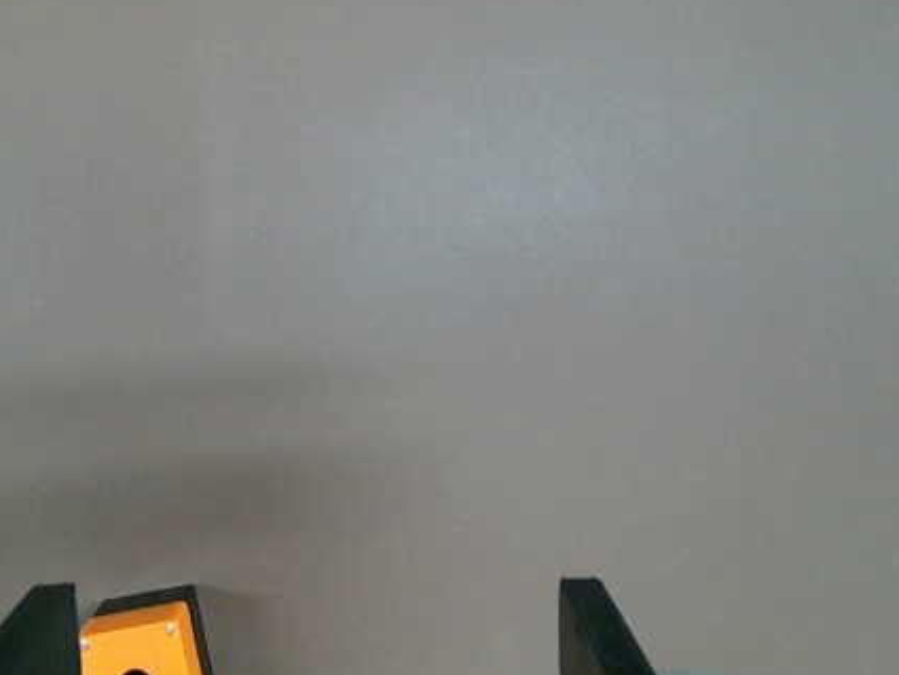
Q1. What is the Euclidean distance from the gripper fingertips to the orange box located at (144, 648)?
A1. 17.5 inches

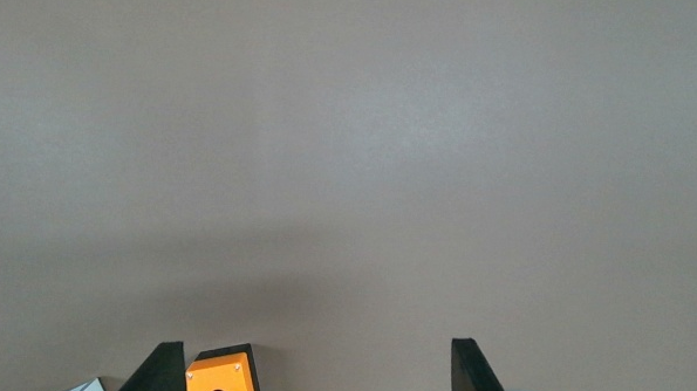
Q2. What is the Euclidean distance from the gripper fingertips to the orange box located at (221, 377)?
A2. 17.7 inches

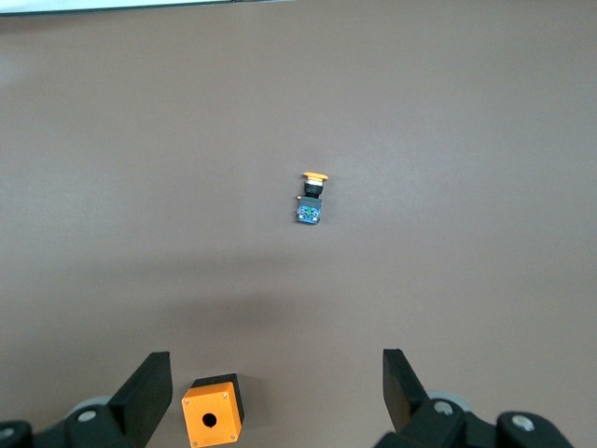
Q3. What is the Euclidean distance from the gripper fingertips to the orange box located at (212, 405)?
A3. 17.4 inches

